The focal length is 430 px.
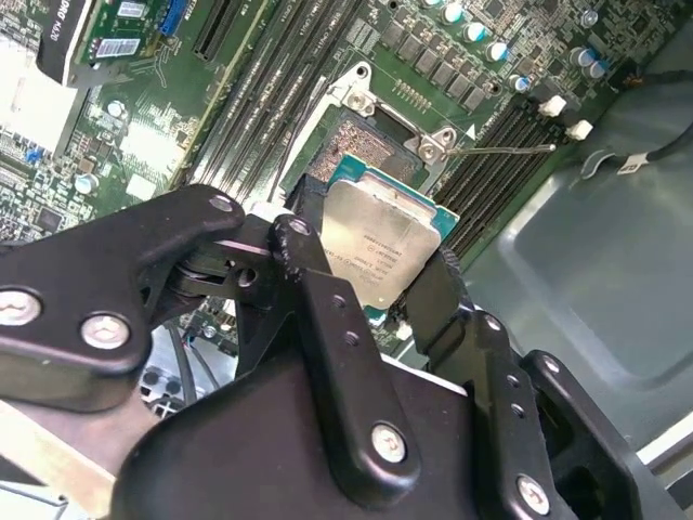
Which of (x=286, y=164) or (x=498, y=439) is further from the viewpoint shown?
(x=286, y=164)

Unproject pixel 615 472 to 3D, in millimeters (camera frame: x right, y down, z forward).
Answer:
(57, 45, 89)

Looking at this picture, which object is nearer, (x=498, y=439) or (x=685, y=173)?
(x=498, y=439)

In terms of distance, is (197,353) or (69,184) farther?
(197,353)

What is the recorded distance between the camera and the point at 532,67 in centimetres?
21.5

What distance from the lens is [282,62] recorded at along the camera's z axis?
208 mm

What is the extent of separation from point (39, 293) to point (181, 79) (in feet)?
0.587

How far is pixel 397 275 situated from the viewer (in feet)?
0.510

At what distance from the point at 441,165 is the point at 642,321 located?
122 millimetres

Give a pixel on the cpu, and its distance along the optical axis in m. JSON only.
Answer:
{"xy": [381, 242], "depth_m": 0.149}

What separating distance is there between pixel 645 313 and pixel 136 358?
0.168 metres

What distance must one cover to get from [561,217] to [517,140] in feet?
0.155

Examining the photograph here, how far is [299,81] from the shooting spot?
0.213m

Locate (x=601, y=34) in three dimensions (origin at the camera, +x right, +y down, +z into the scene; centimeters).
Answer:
(12.8, -11.1, 21.1)

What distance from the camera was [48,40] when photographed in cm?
14.0

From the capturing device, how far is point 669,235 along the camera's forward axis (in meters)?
0.165

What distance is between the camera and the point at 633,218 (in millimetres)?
184

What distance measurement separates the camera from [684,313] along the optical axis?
14.2cm
